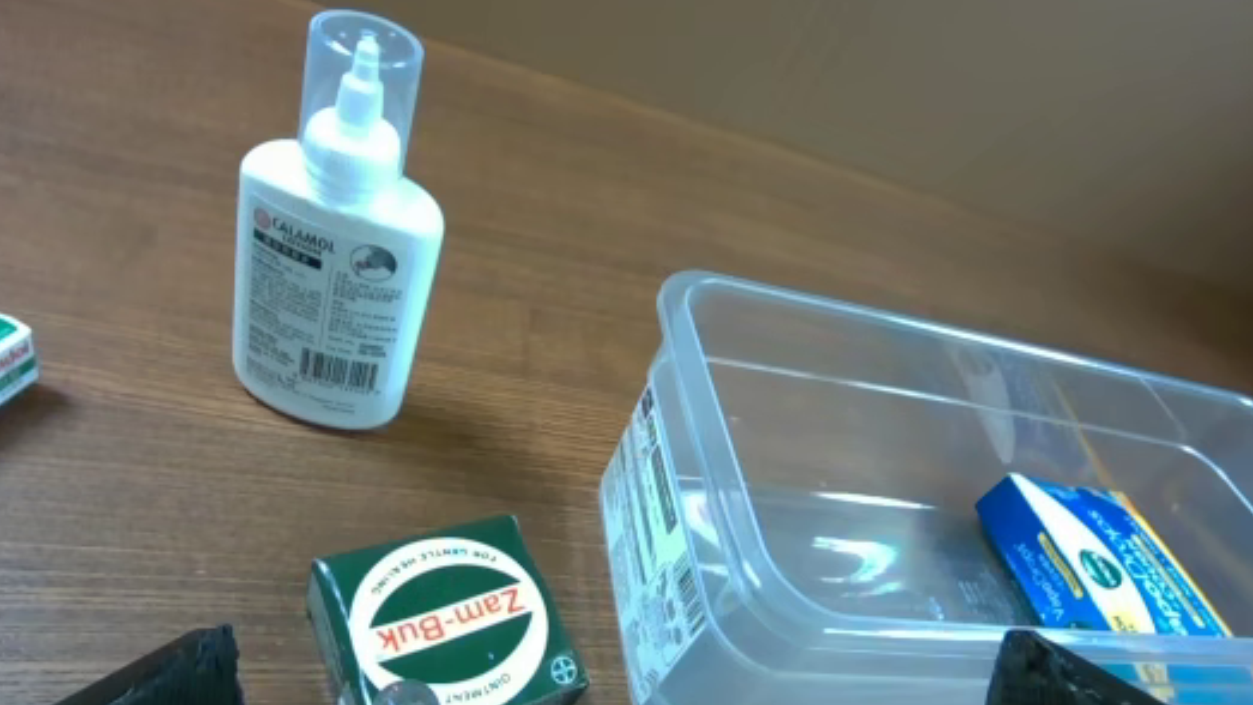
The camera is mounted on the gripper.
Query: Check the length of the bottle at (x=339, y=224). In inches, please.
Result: 5.3 in
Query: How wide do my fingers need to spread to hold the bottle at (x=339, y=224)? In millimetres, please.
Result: 61 mm
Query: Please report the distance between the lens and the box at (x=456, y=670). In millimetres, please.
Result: 210 mm
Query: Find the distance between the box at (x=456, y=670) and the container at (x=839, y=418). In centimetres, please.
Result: 18.4 cm
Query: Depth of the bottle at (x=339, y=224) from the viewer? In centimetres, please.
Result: 22.5 cm
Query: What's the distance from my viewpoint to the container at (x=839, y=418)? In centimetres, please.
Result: 31.9 cm
